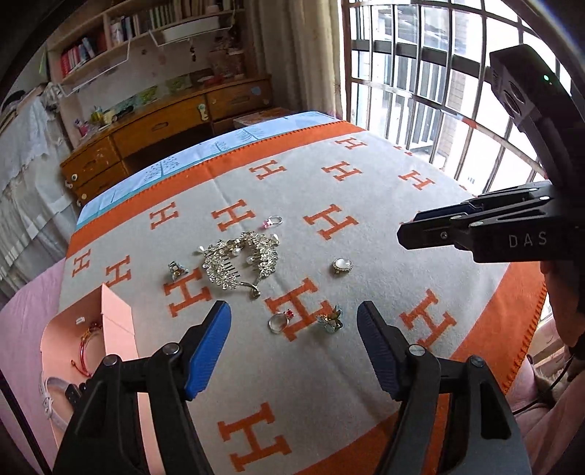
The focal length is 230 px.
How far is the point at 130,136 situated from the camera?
759 mm

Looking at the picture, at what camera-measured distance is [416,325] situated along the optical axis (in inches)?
6.42

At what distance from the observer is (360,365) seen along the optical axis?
14.9 cm

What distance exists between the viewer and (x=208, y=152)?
1.351 feet

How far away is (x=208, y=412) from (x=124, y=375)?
10.8 cm

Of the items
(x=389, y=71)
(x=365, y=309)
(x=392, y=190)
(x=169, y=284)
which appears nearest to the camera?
(x=365, y=309)

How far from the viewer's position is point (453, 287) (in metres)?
0.179

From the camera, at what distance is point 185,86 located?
108.6 centimetres

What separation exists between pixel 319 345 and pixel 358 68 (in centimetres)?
107.9

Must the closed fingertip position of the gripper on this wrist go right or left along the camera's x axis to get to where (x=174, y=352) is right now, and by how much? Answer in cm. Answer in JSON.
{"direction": "left", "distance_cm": 4.3}

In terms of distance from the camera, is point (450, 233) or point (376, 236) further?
point (376, 236)

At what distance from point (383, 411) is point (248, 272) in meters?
0.171

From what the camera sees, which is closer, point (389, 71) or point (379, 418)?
point (379, 418)

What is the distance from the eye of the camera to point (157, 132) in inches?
32.34

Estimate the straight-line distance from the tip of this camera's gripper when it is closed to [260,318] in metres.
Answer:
0.063

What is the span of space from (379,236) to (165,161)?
0.460m

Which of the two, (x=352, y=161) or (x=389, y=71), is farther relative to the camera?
(x=389, y=71)

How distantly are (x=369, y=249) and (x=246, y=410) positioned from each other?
18.6cm

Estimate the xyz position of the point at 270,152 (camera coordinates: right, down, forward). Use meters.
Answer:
(-0.036, -0.167, 0.372)

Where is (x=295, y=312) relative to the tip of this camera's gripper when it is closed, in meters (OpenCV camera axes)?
(0.004, 0.020, 0.053)

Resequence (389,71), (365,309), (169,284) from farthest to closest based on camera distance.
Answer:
(389,71) > (169,284) > (365,309)

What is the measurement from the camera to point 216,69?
1.023 m

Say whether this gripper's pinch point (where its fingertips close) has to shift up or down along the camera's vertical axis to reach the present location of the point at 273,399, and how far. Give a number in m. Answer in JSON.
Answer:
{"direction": "down", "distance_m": 0.077}

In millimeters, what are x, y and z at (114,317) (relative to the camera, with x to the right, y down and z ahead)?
(-161, 64, 152)

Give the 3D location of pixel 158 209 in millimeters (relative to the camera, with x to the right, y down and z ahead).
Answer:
(-202, -58, 298)

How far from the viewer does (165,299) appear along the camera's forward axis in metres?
0.199

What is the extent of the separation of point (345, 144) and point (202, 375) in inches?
16.25
